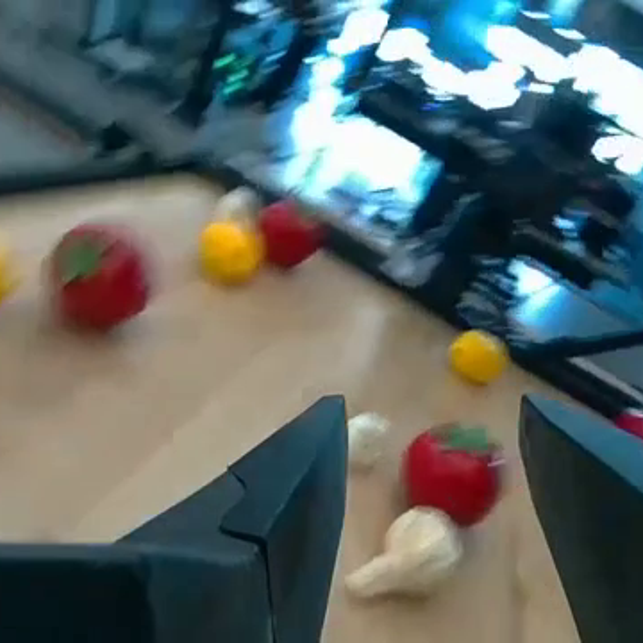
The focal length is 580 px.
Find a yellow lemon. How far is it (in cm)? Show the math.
Location: (477, 354)
Endpoints: (453, 344), (503, 369)
Apparent span = √((503 − 453)² + (369 − 344)²) = 56 px
Physical span ≈ 6.2 cm
Distance from the camera = focal length × physical span ÷ apparent span = 580 × 6.2 ÷ 56 = 64.2 cm
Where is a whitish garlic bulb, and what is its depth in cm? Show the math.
Location: (418, 561)
Endpoints: (384, 593), (447, 518)
Apparent span = √((447 − 384)² + (593 − 518)²) = 98 px
Physical span ≈ 5.6 cm
Distance from the camera = focal length × physical span ÷ apparent span = 580 × 5.6 ÷ 98 = 33.1 cm
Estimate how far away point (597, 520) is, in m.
0.077
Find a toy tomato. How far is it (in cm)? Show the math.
Location: (454, 463)
Endpoints: (404, 469), (500, 479)
Apparent span = √((500 − 404)² + (479 − 469)²) = 97 px
Physical span ≈ 6.3 cm
Distance from the camera = focal length × physical span ÷ apparent span = 580 × 6.3 ÷ 97 = 37.7 cm
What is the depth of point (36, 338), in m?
0.367
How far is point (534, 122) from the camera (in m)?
0.549
